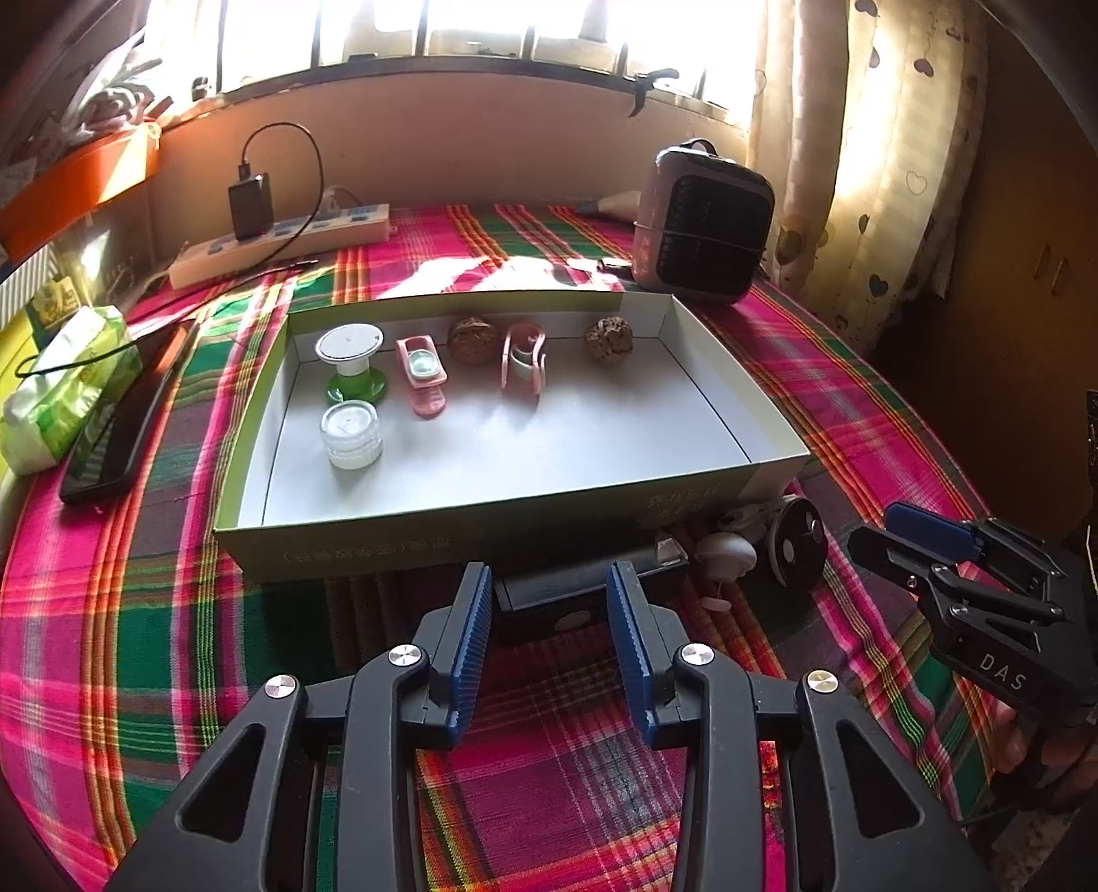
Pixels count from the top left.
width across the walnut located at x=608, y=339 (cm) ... 2.9
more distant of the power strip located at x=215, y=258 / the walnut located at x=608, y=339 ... power strip
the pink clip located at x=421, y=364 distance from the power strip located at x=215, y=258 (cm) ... 33.1
